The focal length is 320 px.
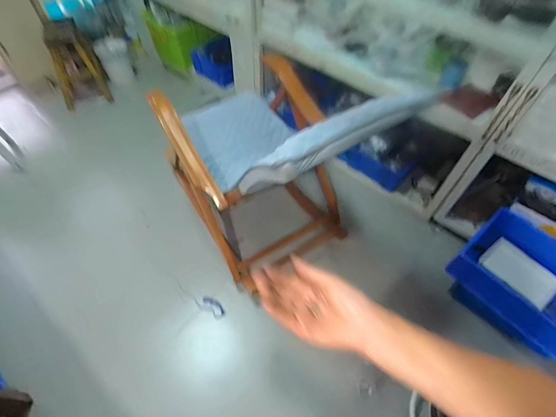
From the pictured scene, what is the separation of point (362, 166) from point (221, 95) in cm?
104.3

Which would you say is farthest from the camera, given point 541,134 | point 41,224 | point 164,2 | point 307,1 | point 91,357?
point 164,2

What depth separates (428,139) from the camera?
4.766 feet

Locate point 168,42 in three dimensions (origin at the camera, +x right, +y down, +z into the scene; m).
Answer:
(-0.684, -1.041, 2.007)

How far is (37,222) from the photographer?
1659mm

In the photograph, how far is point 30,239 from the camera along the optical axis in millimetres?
1599

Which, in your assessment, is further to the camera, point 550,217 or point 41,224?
point 41,224

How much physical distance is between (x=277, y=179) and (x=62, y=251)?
1452 millimetres

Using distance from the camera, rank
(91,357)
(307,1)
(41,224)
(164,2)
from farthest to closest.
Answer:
1. (164,2)
2. (41,224)
3. (307,1)
4. (91,357)

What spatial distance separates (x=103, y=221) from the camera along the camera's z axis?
1.69 meters

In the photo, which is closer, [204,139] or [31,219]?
[204,139]

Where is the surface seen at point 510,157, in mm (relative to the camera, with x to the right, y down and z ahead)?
(857, -187, 1183)

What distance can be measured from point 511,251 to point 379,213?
63.4 centimetres

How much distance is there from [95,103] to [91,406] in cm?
169.3

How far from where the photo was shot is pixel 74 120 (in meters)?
1.94

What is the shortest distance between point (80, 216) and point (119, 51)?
1139mm

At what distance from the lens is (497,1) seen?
95.0 centimetres

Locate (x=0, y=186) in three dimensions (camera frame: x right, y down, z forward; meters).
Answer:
(-1.458, -0.116, 1.684)

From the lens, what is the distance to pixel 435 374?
0.31 meters

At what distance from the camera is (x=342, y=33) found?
4.703 ft

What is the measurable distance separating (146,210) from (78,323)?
2.085 feet

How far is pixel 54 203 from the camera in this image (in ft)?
5.67
